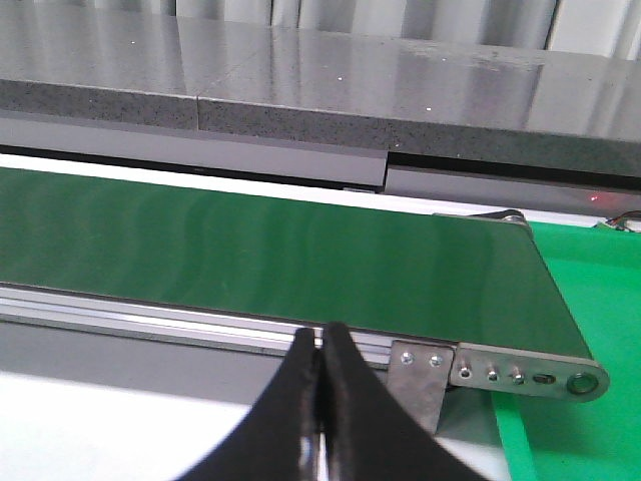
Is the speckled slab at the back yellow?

No, it's grey.

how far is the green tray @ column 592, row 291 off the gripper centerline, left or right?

Right 24.2 centimeters

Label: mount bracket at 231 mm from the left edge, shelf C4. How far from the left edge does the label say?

231 mm

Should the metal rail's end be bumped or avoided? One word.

Avoided

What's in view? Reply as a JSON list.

["dark green panel", "silver metal rail", "grey speckled slab", "bright green surface", "white surface", "dark pointed gripper tip", "small red light"]

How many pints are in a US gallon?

8 pints

